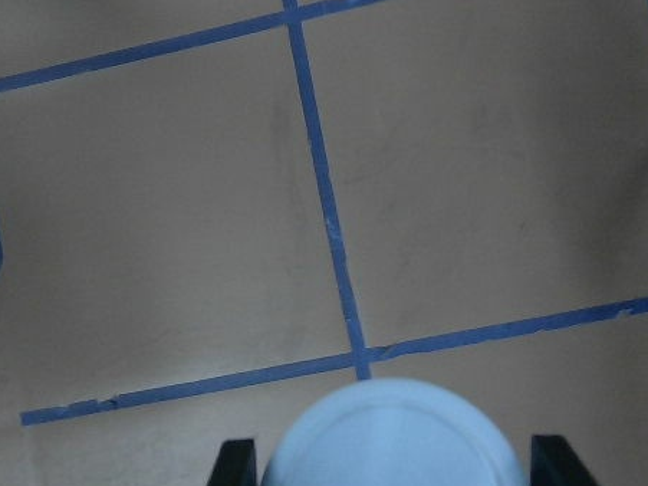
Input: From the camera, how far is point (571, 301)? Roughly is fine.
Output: ~17 inches.
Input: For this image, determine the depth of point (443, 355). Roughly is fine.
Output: ~18 inches.
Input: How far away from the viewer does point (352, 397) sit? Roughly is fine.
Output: ~6 inches.
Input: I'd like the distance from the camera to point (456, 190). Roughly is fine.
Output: ~18 inches.
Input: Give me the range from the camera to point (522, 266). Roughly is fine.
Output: ~18 inches.
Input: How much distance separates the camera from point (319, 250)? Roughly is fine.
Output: ~18 inches.
